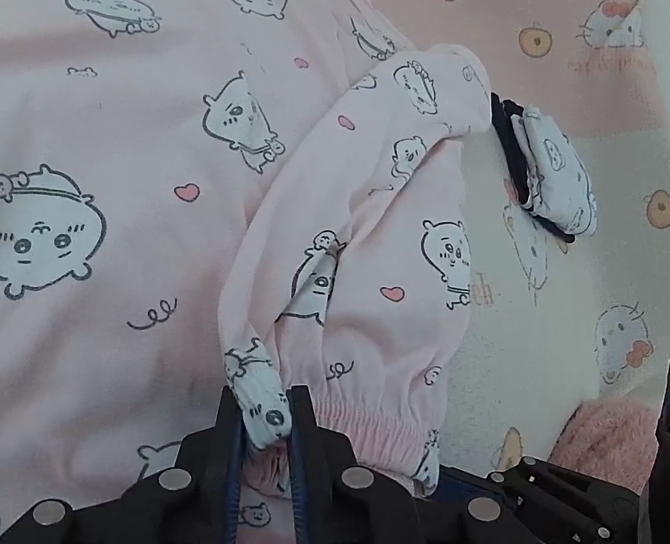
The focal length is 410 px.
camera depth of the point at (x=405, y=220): 17.5 cm.
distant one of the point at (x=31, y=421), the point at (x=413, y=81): The point at (x=413, y=81).
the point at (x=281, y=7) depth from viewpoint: 19.3 cm.
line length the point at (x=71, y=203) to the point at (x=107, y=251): 1.9 cm.
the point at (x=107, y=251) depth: 10.5 cm.
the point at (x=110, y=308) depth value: 10.3 cm.
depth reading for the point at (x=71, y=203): 10.2 cm.
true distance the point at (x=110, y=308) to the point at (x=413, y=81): 19.1 cm.
